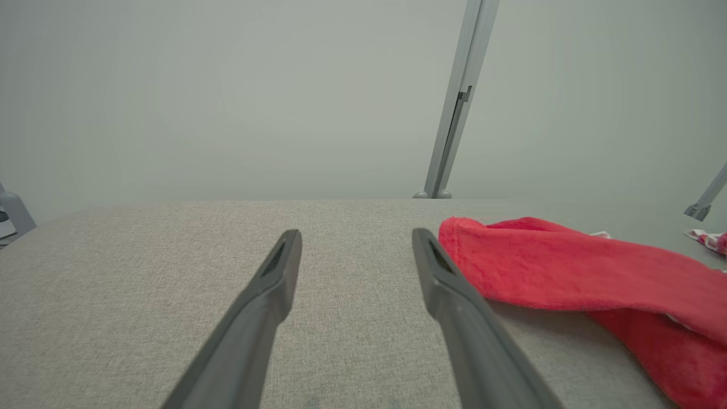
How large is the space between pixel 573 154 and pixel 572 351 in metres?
0.746

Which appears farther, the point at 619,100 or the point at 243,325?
the point at 619,100

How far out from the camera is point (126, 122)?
53.7cm

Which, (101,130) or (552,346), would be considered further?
(101,130)

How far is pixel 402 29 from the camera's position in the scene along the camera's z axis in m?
0.531

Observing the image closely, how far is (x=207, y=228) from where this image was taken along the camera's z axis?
31.0cm

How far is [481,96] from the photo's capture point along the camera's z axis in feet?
2.070

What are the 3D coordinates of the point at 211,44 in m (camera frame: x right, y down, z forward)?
(-0.276, -0.321, 0.495)

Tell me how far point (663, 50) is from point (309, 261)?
3.203ft

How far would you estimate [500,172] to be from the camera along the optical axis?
0.751 m

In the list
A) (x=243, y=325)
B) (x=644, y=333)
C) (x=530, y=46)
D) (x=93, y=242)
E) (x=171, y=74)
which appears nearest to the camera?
(x=243, y=325)

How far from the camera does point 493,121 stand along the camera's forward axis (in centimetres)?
66.9

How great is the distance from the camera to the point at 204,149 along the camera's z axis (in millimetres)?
590

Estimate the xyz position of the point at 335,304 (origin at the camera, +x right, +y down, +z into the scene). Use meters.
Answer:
(-0.022, 0.069, 0.225)

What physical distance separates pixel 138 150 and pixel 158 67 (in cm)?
18.1

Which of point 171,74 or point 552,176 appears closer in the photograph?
point 171,74

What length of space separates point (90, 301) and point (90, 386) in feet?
0.269

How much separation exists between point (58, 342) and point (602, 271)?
40.0 cm

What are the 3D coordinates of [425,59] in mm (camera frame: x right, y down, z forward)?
(130, -331, 567)

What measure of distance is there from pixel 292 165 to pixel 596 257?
0.570 metres

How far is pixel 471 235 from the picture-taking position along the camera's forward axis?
0.253 m

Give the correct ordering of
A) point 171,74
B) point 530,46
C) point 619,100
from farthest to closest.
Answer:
point 619,100, point 530,46, point 171,74

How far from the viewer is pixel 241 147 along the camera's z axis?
1.975 ft
